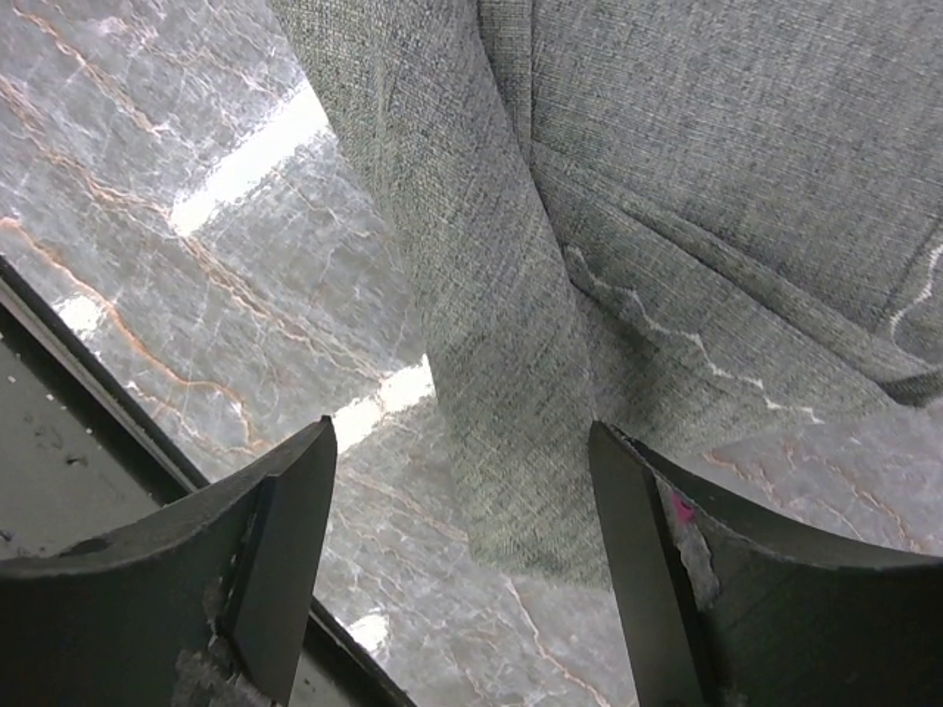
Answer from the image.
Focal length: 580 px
Operator: Is the cloth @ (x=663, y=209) leftward or rightward of the gripper?
(A) left (B) right
Robot: B
Operator: How far in the gripper's pointing direction does the cloth lie beyond the fingertips?
(A) 116 millimeters (B) 69 millimeters (C) 328 millimeters (D) 195 millimeters
Robot: B
